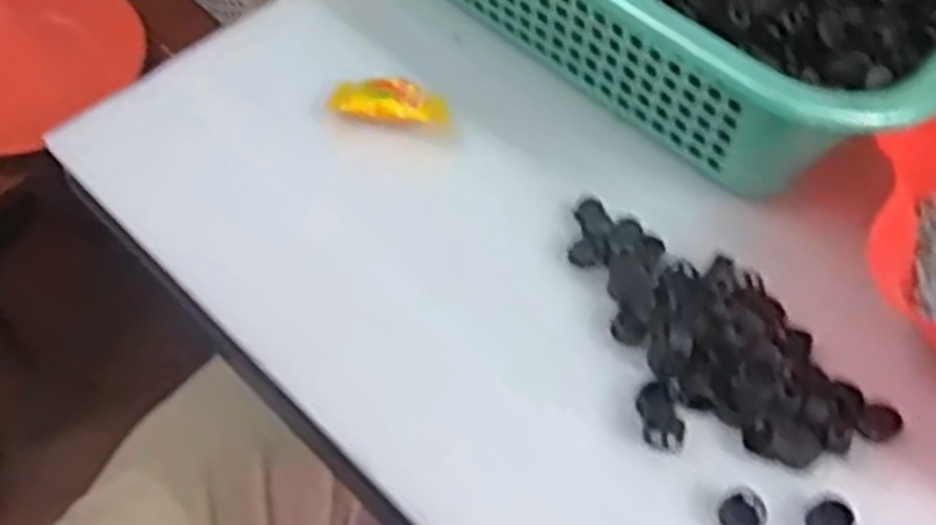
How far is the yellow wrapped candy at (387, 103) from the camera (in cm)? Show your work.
Edges: (327, 100), (447, 107)
Physical span ≈ 6.1 cm
Span in the image = √((447 - 327)² + (107 - 100)²) = 120 px
Focal length ≈ 1030 px
Distance = focal length · physical span / span in the image = 1030 · 6.1 / 120 = 52.4 cm
